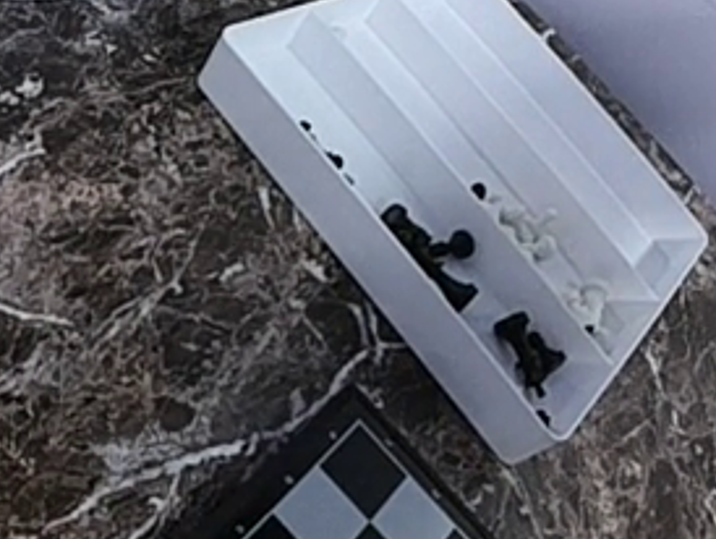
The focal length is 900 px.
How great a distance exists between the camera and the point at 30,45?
0.41m

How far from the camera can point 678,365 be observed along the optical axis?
56.5cm

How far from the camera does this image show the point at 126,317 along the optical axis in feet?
1.21

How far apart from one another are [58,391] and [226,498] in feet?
0.25

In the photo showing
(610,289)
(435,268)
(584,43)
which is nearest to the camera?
(435,268)

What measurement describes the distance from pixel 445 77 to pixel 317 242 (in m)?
0.17

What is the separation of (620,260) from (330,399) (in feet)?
0.78

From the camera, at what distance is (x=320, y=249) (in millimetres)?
448

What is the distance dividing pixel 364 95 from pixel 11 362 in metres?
0.26

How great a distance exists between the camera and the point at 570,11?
78.0cm

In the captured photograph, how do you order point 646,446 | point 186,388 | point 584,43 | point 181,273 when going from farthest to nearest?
point 584,43
point 646,446
point 181,273
point 186,388

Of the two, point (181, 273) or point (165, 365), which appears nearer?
point (165, 365)

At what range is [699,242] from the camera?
58.4 centimetres

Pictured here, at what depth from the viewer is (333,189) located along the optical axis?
436mm

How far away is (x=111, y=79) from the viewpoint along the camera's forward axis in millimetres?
432

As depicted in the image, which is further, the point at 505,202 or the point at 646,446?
the point at 505,202

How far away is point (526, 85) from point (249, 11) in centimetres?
21.6

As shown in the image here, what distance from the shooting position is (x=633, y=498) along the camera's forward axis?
478 mm

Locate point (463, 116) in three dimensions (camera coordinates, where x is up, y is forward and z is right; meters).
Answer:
(0.095, 0.558, 0.067)

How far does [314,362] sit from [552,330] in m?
0.15

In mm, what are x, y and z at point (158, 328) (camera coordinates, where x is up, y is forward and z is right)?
(-25, 373, -84)

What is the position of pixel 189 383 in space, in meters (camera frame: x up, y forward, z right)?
(-0.048, 0.368, -0.070)
